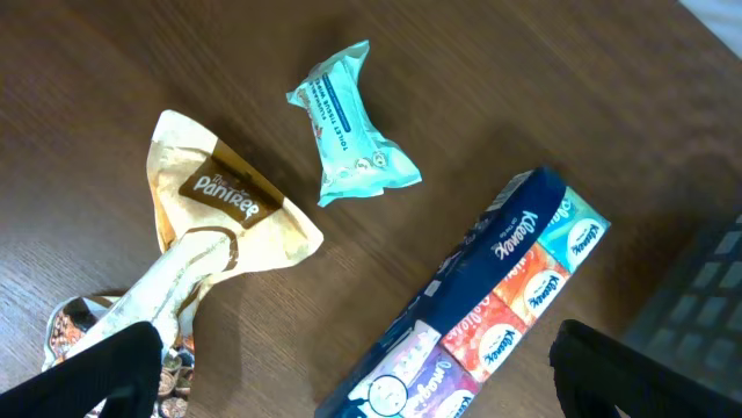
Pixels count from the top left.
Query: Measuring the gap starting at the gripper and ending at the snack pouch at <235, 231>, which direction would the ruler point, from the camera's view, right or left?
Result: Left.
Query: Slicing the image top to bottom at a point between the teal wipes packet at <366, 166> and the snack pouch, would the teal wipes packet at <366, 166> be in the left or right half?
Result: Right.
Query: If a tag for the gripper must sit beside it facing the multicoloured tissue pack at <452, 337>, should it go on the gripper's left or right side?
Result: Right.
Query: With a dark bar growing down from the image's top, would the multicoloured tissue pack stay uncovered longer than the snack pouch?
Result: Yes.
